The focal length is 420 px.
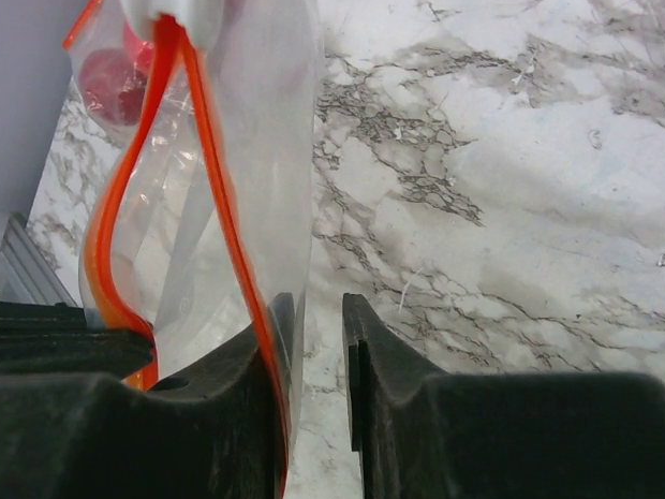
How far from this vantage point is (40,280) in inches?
24.16

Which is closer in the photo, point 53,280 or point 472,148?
point 472,148

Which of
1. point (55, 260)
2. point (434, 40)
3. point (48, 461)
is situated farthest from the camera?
point (55, 260)

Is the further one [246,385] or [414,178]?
[414,178]

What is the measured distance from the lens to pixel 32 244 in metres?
0.625

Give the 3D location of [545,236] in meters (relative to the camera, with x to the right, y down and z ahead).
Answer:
(0.134, -0.008, 0.263)

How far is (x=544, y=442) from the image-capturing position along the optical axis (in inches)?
1.22

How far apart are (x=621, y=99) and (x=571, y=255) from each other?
95 mm

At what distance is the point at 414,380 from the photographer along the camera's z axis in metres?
0.074

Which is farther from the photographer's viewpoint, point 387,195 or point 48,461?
point 387,195

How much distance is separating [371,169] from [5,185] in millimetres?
590

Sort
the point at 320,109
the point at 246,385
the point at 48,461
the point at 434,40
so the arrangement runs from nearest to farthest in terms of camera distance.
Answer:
the point at 48,461, the point at 246,385, the point at 434,40, the point at 320,109

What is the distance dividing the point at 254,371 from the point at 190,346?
380mm

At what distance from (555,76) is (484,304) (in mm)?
151

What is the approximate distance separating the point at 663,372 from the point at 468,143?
0.586ft

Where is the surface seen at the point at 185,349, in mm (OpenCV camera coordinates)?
(-152, 103, 437)

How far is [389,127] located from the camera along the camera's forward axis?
1.043ft

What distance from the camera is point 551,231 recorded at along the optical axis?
261 mm

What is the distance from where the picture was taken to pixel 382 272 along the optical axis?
324 millimetres

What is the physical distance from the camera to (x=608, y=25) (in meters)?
0.242

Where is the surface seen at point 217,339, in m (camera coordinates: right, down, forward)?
(-0.114, 0.089, 0.420)

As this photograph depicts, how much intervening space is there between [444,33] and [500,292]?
0.603ft

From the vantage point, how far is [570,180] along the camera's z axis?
0.837ft
